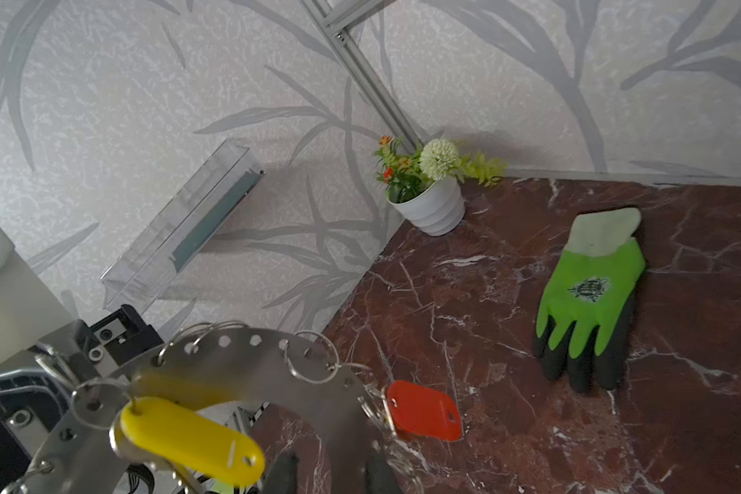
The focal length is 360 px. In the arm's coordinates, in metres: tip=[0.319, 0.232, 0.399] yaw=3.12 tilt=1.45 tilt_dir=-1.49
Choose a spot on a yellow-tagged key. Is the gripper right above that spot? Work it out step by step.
Yellow-tagged key: at (166, 429)
Where the gripper would land: below the image
Offset right in the image: about -0.047 m
Offset up in the image: about 0.019 m
Image right, in the arm's axes = (cos(yaw), sin(yaw)) = (cos(3.12), sin(3.12)) = (-1.000, 0.022)
Image up, in the arm's axes = (-sin(yaw), cos(yaw)) = (-0.022, -1.000)
Move = offset right * image right + offset up * image up = -0.047 * (-1.000, 0.022) + 0.019 * (-0.022, -1.000) = (0.047, -0.020) m
New position = tip + move = (0.319, 0.232) + (0.047, -0.020) = (0.366, 0.212) m
Distance to move = sqrt(0.047^2 + (-0.020)^2) = 0.051 m
Lined up (within 0.02 m)? 0.051 >= 0.02, so no
